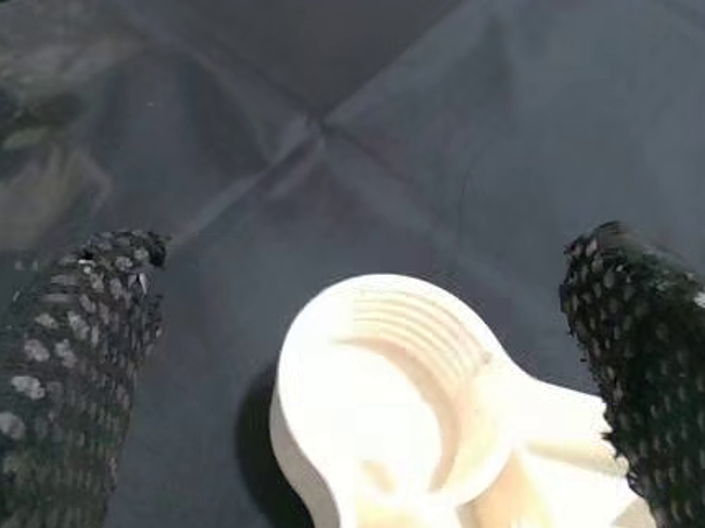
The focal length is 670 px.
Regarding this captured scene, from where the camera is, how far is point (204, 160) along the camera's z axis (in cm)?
20.4

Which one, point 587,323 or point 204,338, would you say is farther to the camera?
point 204,338

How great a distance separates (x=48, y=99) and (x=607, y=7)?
23.0cm

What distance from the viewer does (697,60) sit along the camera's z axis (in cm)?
28.0

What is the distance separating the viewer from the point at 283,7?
0.25m

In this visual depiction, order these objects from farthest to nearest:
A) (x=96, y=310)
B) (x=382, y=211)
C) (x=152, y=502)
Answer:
(x=382, y=211) > (x=152, y=502) > (x=96, y=310)

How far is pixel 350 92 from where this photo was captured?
0.23 meters

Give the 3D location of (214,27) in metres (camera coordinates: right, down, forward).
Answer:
(-0.051, -0.086, 0.234)

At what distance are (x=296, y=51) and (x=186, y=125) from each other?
5.4 centimetres

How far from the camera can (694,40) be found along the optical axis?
28.6 centimetres

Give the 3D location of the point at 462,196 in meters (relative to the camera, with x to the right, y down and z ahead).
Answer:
(0.035, -0.022, 0.218)

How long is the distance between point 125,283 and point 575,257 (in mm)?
64

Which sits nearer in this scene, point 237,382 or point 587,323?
point 587,323

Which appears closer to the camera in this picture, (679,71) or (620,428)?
(620,428)

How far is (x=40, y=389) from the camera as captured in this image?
0.06 m

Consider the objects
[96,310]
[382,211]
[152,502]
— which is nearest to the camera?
[96,310]

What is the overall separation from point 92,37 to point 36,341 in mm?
183

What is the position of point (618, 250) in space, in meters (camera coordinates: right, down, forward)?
(0.035, -0.002, 0.092)

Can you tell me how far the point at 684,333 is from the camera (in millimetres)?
77

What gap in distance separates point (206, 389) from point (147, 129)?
87 mm

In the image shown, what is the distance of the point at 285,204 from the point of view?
0.20 metres

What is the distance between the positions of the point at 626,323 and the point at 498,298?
120 millimetres

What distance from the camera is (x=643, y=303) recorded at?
0.08m
